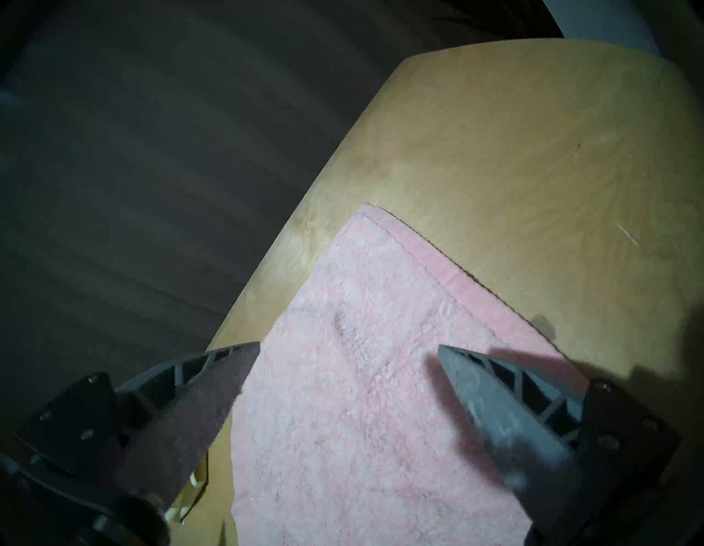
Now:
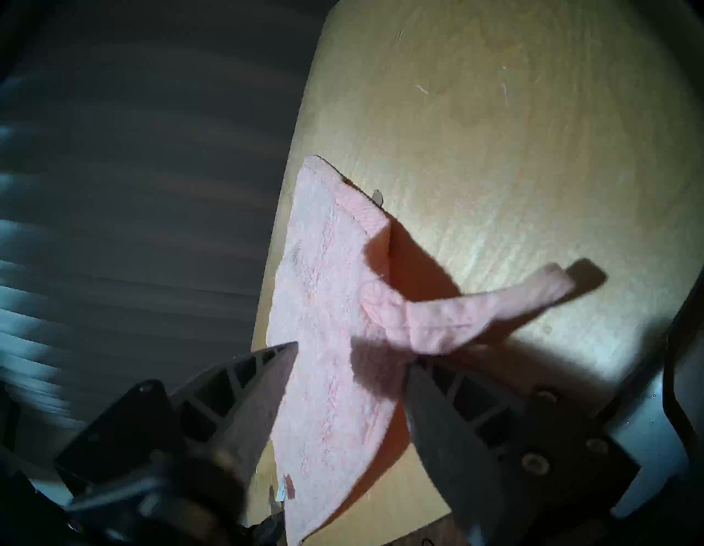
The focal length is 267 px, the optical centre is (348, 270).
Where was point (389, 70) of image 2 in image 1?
[560, 177]
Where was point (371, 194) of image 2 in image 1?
[528, 315]
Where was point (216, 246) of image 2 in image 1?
[175, 243]
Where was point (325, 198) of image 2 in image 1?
[416, 276]
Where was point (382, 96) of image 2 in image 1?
[548, 203]
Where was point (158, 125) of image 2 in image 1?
[162, 96]
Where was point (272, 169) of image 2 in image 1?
[265, 184]
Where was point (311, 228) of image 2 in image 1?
[376, 301]
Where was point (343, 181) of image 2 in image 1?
[457, 269]
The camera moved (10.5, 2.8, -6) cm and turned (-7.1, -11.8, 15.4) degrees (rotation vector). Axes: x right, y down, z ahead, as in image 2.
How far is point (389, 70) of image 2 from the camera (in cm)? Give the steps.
Same point in image 1: (560, 177)
Lens distortion: too large to triangulate
Depth by eye ≈ 16.7 cm
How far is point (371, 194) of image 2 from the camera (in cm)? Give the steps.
Same point in image 1: (528, 315)
Lens distortion: too large to triangulate
Depth by eye ≈ 17.2 cm
